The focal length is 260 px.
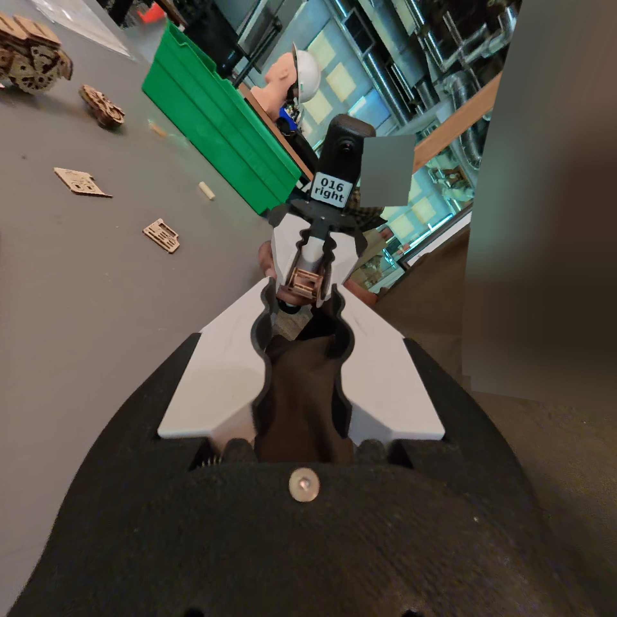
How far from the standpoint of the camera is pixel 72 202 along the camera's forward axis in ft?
0.61

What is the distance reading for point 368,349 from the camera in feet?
0.29

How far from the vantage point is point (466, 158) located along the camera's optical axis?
3.47m

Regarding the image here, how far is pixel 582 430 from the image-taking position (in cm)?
13.7

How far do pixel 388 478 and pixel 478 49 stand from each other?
403.4 cm

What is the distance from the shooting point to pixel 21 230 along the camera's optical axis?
0.15 metres

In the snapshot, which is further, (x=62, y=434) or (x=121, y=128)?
(x=121, y=128)

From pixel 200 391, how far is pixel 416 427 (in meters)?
0.06

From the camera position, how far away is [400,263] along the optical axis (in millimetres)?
871

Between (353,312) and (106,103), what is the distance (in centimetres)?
35.3

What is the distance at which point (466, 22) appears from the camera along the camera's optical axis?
115.33 inches

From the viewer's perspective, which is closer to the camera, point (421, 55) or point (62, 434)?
point (62, 434)

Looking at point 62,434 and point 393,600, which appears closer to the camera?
point 393,600

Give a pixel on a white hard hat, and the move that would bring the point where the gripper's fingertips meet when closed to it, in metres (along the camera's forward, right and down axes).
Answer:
(307, 72), offset (1.278, -0.008, -1.292)

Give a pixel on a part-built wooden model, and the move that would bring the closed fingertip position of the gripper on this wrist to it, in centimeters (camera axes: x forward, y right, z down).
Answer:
[30, 63], offset (4.5, -21.2, -17.3)

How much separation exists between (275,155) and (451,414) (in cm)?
49.6

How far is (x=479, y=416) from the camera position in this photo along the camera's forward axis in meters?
0.07

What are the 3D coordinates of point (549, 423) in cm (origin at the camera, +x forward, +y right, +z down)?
(14.6, 13.6, 6.5)

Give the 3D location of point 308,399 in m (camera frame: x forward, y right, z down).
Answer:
(0.237, 0.000, 0.083)
